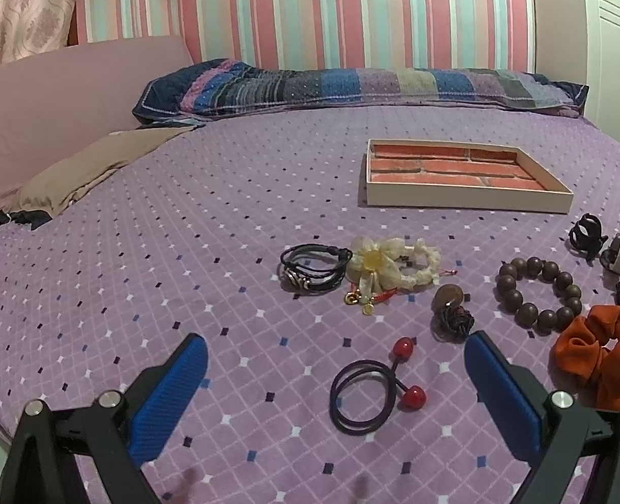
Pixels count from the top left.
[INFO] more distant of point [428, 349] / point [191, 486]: point [428, 349]
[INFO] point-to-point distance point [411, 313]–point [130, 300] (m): 0.29
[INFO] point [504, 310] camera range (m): 0.23
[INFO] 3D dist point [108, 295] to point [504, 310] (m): 0.42
